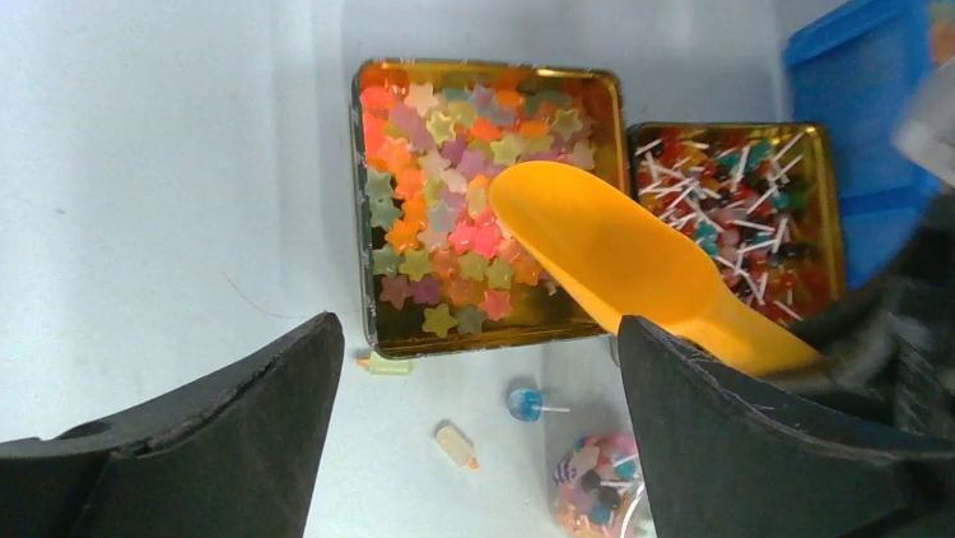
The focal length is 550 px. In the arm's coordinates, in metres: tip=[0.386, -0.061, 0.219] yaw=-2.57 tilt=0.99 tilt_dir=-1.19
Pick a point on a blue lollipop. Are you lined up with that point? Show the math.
Blue lollipop: pixel (526, 407)
Spot straight below the gripper: (387, 317)
Gap right in the picture ≈ 0.095 m
Gap up in the picture ≈ -0.061 m
Picture right, in the arm's axes = (cos(yaw), sin(yaw)) = (cos(-2.57), sin(-2.57)) = (-0.841, -0.541)
Picture up, in the arm's axes = (-sin(yaw), cos(yaw)) = (0.541, -0.841)
Move = gap right × picture right + gap up × picture up = 0.095 × (-0.841, -0.541) + (-0.061) × (0.541, -0.841) = (-0.113, 0.000) m
New position = tip + move = (0.386, -0.061) + (-0.113, 0.000) = (0.273, -0.061) m
Length of the move = √((-0.113)² + 0.000²) = 0.113 m
Lined up (within 0.02 m)? 0.113 ≥ 0.02, so no
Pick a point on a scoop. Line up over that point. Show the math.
Scoop: pixel (628, 267)
Spot straight below the gripper: (387, 317)
Gap right in the picture ≈ 0.097 m
Gap up in the picture ≈ 0.025 m
Picture right, in the arm's axes = (cos(yaw), sin(yaw)) = (cos(-2.57), sin(-2.57)) = (-0.841, -0.541)
Picture up, in the arm's axes = (-sin(yaw), cos(yaw)) = (0.541, -0.841)
Move = gap right × picture right + gap up × picture up = 0.097 × (-0.841, -0.541) + 0.025 × (0.541, -0.841) = (-0.068, -0.074) m
New position = tip + move = (0.386, -0.061) + (-0.068, -0.074) = (0.318, -0.135) m
Length of the move = √((-0.068)² + (-0.074)²) = 0.100 m
Lined up before the move (within 0.02 m)? 0.100 ≥ 0.02, so no
